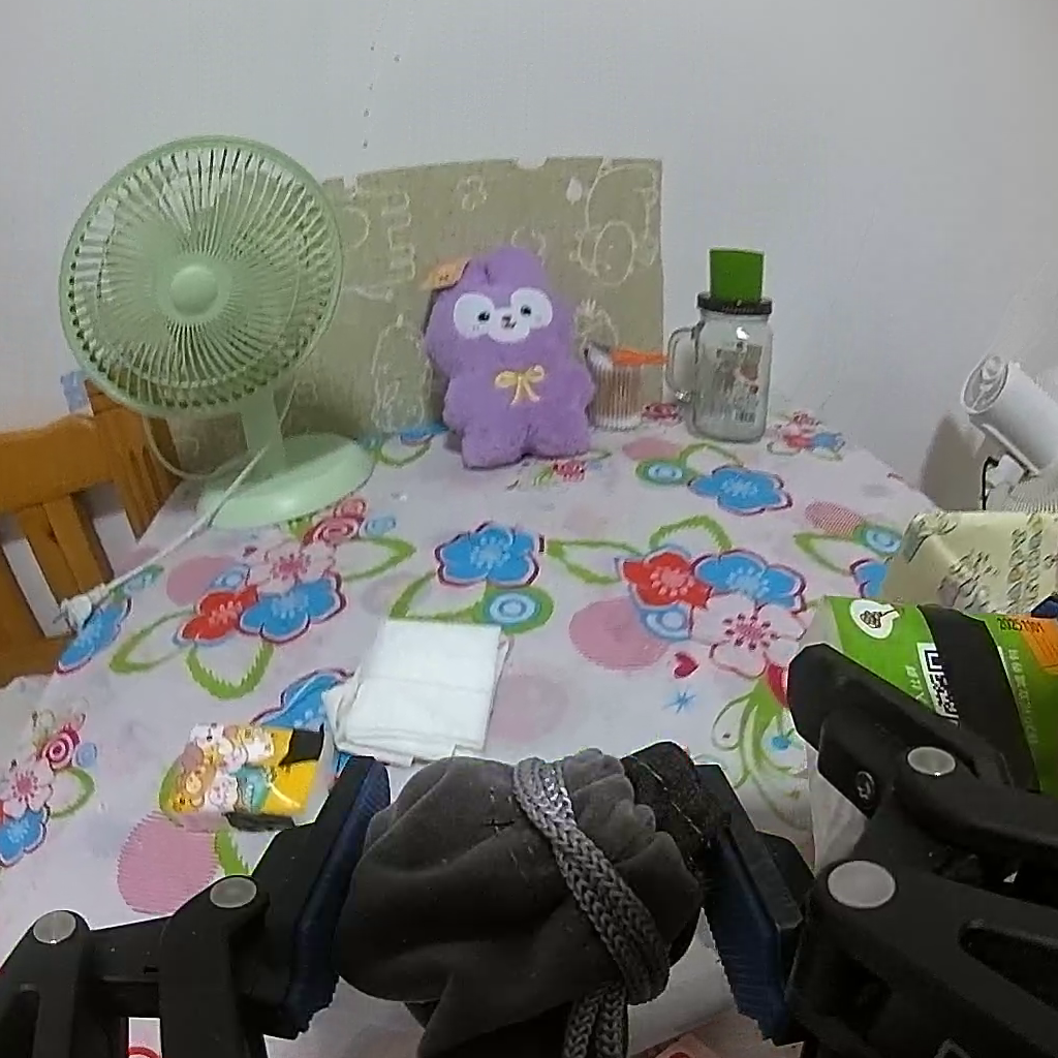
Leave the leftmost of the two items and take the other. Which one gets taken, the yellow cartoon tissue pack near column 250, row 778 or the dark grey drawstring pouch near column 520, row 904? The dark grey drawstring pouch
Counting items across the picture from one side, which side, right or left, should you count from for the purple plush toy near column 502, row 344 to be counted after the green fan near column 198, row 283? Left
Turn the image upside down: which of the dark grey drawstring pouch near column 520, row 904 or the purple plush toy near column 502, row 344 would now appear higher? The dark grey drawstring pouch
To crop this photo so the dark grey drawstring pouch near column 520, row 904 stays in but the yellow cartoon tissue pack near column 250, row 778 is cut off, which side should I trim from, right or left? Left
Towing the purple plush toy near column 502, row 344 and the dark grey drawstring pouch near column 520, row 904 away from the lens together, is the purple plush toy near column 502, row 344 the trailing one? No
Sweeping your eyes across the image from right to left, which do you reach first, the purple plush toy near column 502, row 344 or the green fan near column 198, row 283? The purple plush toy
